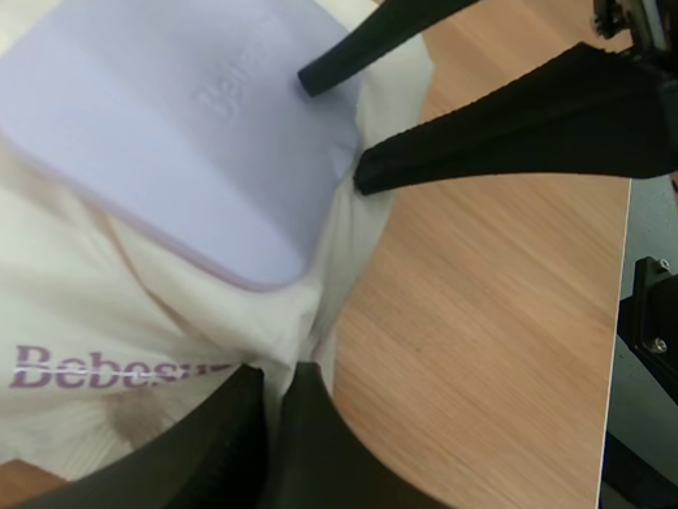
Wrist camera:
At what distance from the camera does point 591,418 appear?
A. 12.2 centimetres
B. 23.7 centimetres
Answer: B. 23.7 centimetres
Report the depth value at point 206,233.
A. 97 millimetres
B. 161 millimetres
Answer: A. 97 millimetres
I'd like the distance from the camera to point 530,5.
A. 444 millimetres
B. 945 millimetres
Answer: A. 444 millimetres
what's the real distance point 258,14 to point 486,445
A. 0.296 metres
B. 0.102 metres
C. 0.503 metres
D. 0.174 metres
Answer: D. 0.174 metres
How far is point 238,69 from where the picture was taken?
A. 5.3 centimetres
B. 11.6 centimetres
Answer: B. 11.6 centimetres
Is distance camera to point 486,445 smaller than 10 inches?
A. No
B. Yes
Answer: B. Yes
